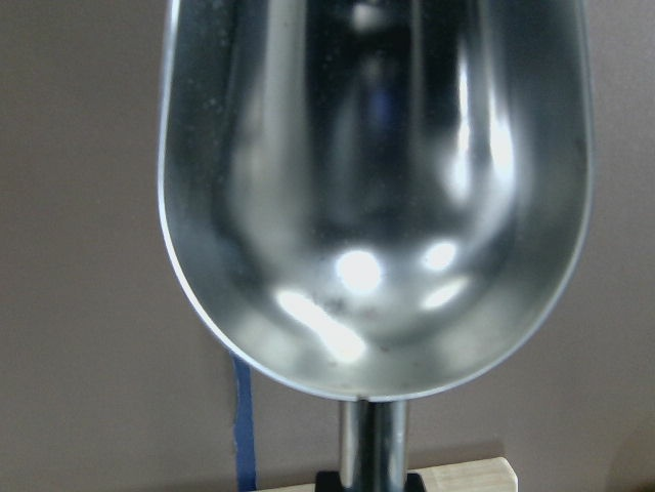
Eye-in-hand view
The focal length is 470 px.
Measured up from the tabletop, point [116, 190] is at 0.000 meters.
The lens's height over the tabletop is 0.209 meters.
